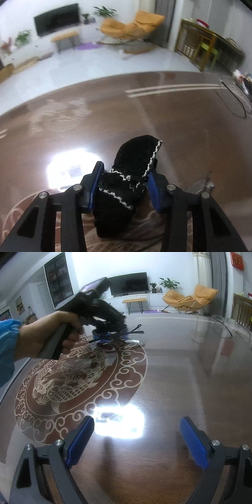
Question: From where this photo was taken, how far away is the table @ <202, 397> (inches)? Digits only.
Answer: 5.6

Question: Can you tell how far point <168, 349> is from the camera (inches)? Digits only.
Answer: 9.4

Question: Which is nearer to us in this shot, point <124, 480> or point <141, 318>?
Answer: point <124, 480>

